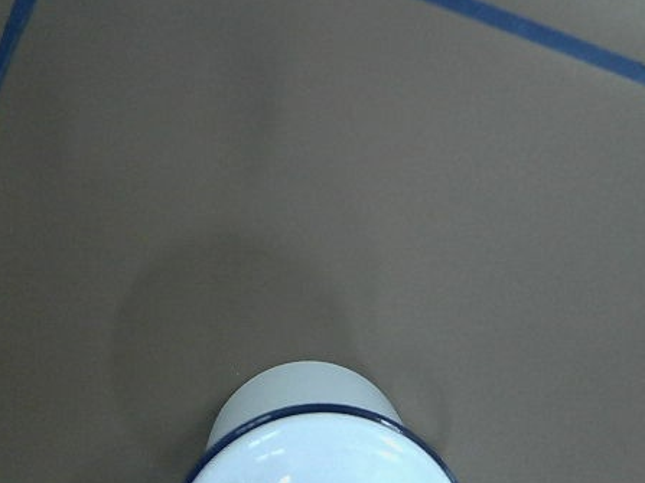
Give me the range from the camera to the spot at pixel (475, 358). Give it in meters. Reply in plain English. -> Close to 0.339m.
distance from camera to the spot at pixel (576, 107)? Give it in meters. Reply in plain English. -> 0.336m, roughly.
Check: the spot at pixel (453, 100) nearer than 0.18m to camera? -> Nope.
Estimate depth: the spot at pixel (530, 218). Give it in meters. Reply in plain English. -> Close to 0.337m.
I want to know how far the spot at pixel (130, 6) is from the spot at pixel (576, 107). Give it in meters. Reply in plain English. -> I'd say 0.227m.
Not the pixel distance, the real one: how far is the spot at pixel (140, 407) from the spot at pixel (453, 100)? Give it in meters. Reply in plain English. -> Roughly 0.215m in a straight line.
For this image, determine the depth of the spot at pixel (123, 150). Give it in meters. Reply in plain English. -> Around 0.323m.
